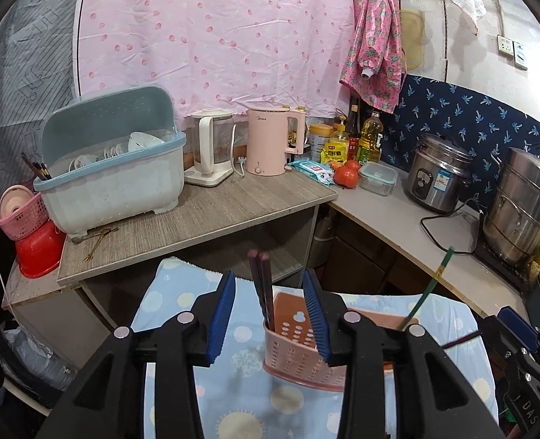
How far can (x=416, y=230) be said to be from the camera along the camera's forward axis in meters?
0.58

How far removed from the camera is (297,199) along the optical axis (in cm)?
62.8

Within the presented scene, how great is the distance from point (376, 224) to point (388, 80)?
2.438ft

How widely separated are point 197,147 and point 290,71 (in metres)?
0.52

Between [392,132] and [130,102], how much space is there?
1.18 metres

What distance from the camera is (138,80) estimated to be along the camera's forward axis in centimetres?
49.0

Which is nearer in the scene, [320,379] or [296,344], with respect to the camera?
[296,344]

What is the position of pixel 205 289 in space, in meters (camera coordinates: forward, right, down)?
(0.392, -0.121, 0.132)

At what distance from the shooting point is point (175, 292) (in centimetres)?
38.0

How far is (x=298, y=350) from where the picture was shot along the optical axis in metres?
0.21

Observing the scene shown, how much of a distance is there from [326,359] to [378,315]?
0.21 meters

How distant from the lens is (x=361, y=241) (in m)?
0.77

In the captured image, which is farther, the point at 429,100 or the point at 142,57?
the point at 429,100

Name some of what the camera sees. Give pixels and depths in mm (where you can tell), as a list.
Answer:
- green chopstick (427, 289)
- blender jug (210, 149): 605 mm
- blue dish rack (112, 163): 362 mm
- pink perforated utensil holder (297, 348): 205 mm
- wooden table (210, 213): 540 mm
- pink kettle (271, 144): 700 mm

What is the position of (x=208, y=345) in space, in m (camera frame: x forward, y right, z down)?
(0.067, -0.022, 0.045)

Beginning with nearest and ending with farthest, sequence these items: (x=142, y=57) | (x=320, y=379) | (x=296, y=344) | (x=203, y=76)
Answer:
(x=296, y=344) → (x=320, y=379) → (x=142, y=57) → (x=203, y=76)

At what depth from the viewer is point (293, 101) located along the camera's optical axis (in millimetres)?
867

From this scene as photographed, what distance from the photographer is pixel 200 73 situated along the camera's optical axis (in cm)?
59.0
